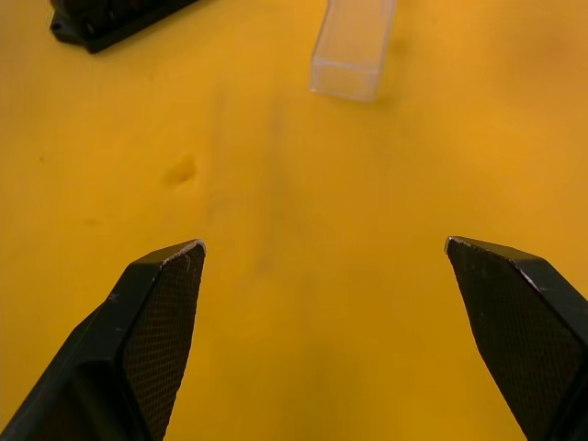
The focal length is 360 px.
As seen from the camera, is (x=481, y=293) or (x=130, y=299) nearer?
(x=130, y=299)

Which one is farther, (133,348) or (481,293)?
(481,293)

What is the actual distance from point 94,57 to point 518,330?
0.259 metres

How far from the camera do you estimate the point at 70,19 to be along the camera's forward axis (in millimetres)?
205

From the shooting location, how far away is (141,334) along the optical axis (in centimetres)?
6.2

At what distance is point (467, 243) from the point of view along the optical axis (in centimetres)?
9.5

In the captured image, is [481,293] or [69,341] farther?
[481,293]

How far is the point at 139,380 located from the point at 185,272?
3.0cm

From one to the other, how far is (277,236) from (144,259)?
8.0 centimetres

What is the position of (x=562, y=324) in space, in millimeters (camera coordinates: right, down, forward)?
(46, 18, 60)

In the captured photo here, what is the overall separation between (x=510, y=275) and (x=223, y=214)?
119 mm

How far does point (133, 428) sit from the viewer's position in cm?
6.1

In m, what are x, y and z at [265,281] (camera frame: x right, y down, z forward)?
(-0.010, 0.024, 0.136)

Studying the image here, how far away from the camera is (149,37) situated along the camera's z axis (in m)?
0.227

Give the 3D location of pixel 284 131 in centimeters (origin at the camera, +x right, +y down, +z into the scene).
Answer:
(-0.4, -4.4, 18.4)

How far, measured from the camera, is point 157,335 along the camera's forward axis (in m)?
0.068

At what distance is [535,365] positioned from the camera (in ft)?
0.217

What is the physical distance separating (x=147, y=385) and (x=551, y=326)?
73 millimetres

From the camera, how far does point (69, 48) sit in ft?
0.740

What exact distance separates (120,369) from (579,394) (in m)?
0.074

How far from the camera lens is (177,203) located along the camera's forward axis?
0.549 feet
